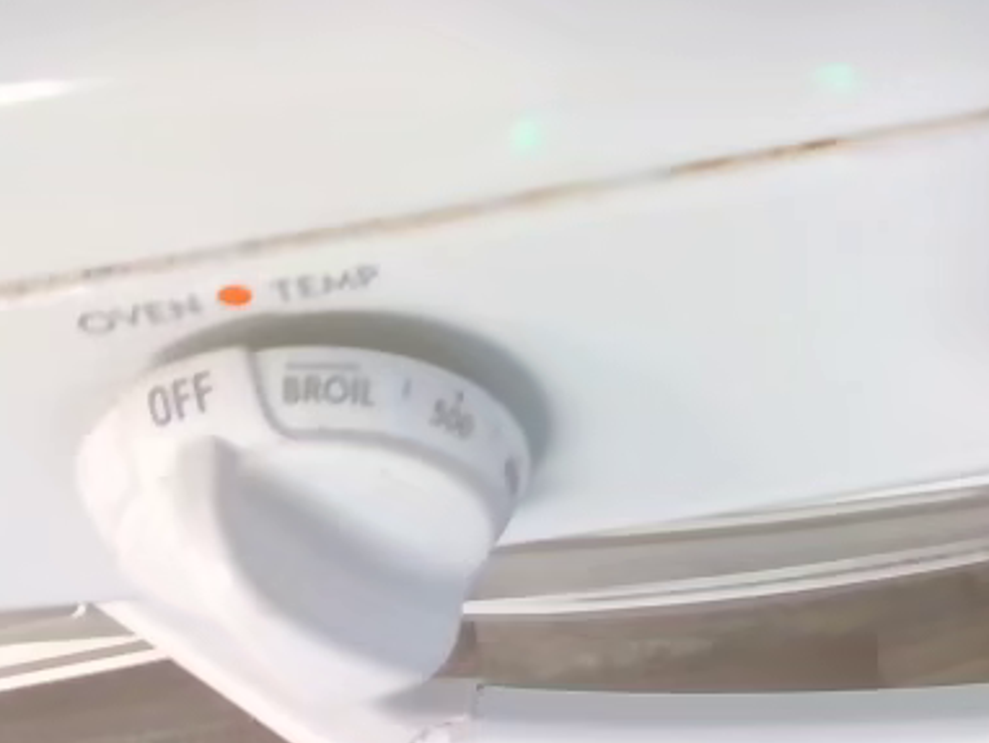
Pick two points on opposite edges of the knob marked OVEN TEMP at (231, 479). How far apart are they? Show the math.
Real span ≈ 5.6 cm
Edges: (96, 425), (477, 579)
Span in pixels = sqrt((477 - 96)^2 + (579 - 425)^2) = 411 px
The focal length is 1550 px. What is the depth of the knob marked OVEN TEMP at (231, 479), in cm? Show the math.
Depth = focal length * real span / span in pixels = 1550 * 5.6 / 411 = 21.1 cm
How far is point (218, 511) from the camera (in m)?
0.193
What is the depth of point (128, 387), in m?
0.206
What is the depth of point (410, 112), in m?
0.175
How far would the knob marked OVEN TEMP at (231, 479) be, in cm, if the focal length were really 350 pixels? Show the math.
Depth = focal length * real span / span in pixels = 350 * 5.6 / 411 = 4.8 cm
